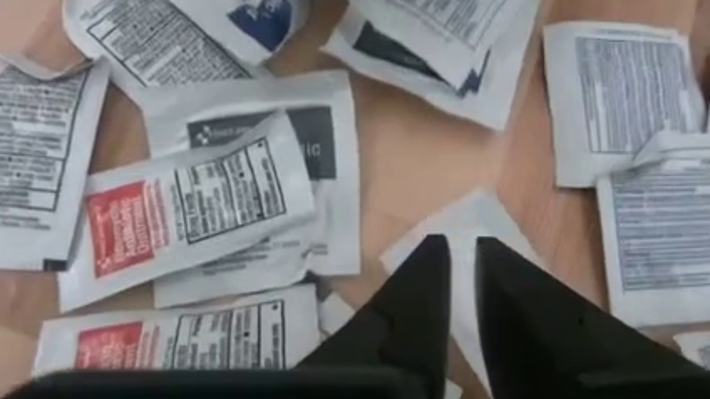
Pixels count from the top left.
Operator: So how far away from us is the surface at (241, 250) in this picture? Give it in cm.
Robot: Its depth is about 13.2 cm.
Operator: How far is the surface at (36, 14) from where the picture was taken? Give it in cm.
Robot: 15.4 cm, roughly.
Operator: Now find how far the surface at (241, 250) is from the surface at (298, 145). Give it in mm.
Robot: It comes to 29 mm.
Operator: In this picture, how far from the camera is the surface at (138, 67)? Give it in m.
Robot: Roughly 0.145 m.
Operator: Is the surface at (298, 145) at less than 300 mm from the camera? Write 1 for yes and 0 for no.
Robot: 1
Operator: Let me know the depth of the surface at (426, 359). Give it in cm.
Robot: Maybe 6.1 cm.
